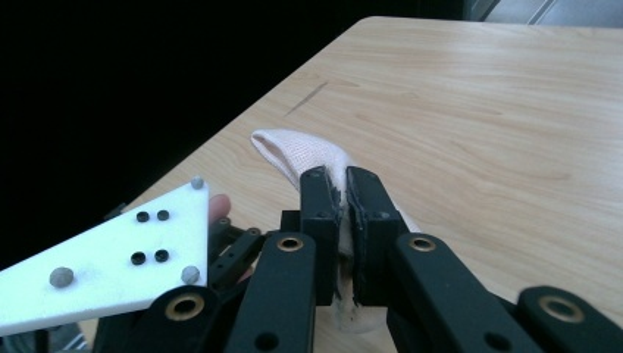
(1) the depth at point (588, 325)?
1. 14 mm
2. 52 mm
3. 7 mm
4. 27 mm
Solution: 2
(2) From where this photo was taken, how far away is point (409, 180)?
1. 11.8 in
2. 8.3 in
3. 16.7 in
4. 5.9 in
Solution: 1
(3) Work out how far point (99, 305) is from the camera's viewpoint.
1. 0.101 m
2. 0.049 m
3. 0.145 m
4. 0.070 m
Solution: 1
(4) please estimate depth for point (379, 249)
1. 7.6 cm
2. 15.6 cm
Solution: 1
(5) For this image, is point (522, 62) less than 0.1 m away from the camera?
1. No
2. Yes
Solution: 1
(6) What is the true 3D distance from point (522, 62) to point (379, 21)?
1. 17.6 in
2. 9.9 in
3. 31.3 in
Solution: 2
